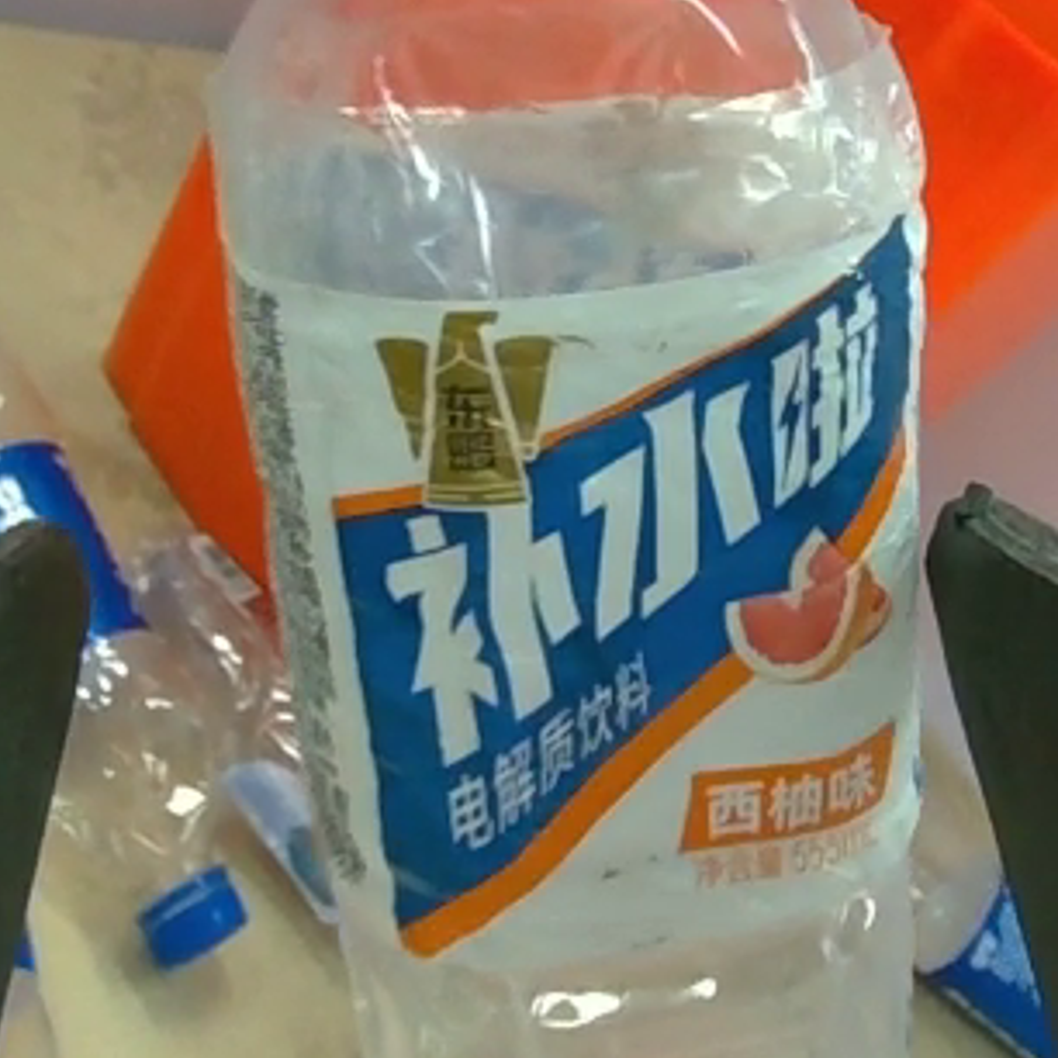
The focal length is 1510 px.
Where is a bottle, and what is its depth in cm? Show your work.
Pixel: (565, 119)
Edge pixels: (236, 312), (917, 312)
Size in pixels = 917 - 236 = 681 px
True size ~ 5.8 cm
Distance from the camera = focal length * true size / size in pixels = 1510 * 5.8 / 681 = 12.9 cm
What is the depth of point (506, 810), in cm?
12.9
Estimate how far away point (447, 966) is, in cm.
13.5
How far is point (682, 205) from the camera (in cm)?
11.9
